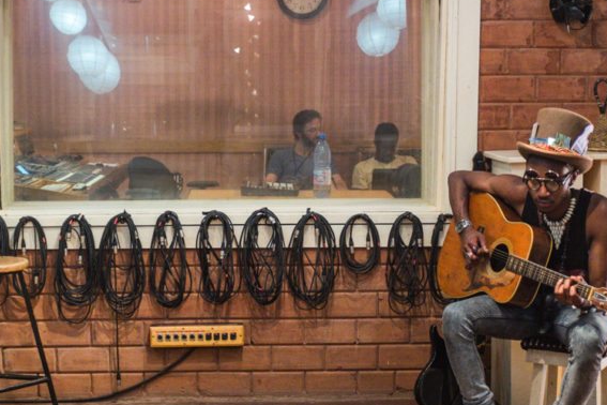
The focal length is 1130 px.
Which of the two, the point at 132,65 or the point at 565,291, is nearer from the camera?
the point at 565,291

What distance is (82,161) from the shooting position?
6107 millimetres

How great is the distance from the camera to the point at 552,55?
6.03 m

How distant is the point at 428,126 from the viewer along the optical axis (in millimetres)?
6195

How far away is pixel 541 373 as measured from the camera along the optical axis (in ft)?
16.7

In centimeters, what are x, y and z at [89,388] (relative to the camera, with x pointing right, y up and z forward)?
(-115, -100, 598)

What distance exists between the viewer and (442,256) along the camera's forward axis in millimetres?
5374

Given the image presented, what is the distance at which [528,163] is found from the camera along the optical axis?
5.00 meters

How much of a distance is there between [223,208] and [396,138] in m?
1.03

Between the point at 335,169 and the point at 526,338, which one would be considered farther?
the point at 335,169

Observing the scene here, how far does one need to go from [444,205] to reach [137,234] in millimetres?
1642

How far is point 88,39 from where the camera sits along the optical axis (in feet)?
19.9

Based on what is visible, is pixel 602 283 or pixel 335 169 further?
pixel 335 169

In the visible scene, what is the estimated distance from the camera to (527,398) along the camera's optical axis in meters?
5.77

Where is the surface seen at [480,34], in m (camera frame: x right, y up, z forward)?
(0.92, 0.87, 6.00)

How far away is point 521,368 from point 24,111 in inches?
116

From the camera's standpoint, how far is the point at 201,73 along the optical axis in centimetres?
611

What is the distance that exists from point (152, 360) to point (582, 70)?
274 centimetres

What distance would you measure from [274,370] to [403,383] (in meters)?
0.70

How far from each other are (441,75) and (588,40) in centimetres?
78

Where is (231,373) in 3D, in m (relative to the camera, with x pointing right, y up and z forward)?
(-0.39, -0.92, 6.05)
